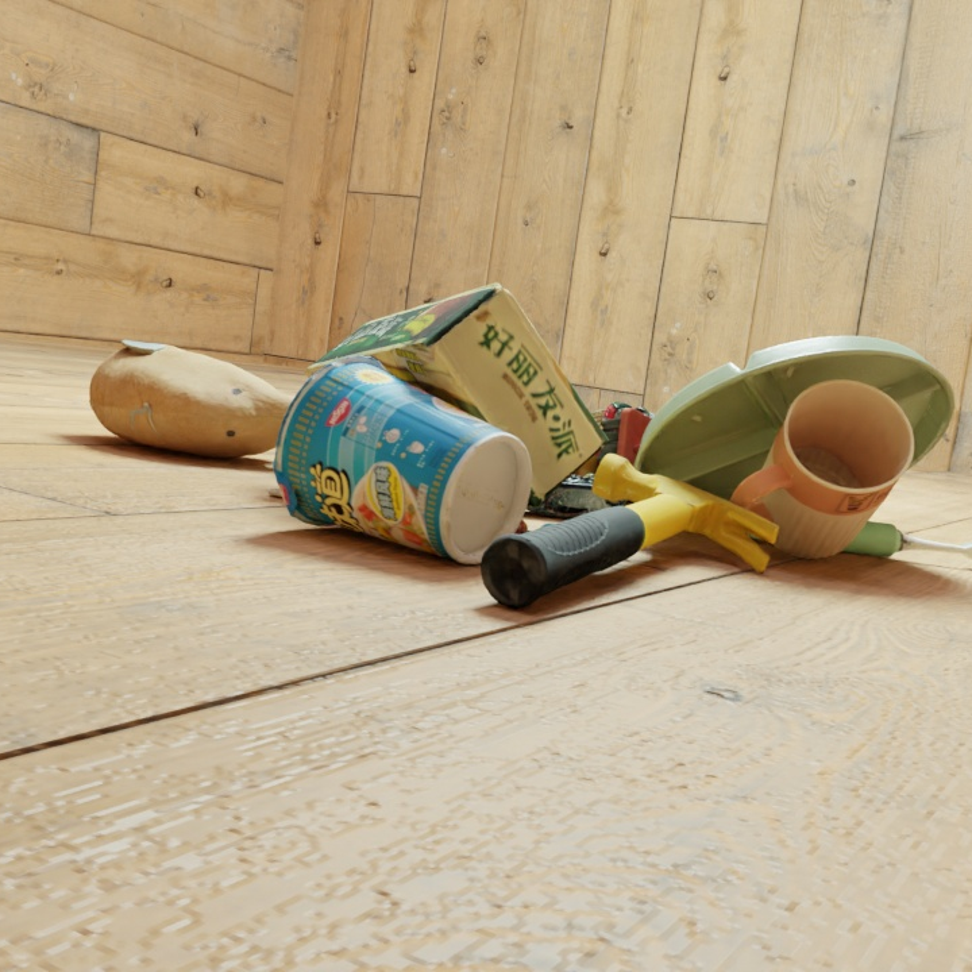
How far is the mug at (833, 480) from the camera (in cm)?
81.7
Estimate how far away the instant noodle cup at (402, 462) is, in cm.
65.5
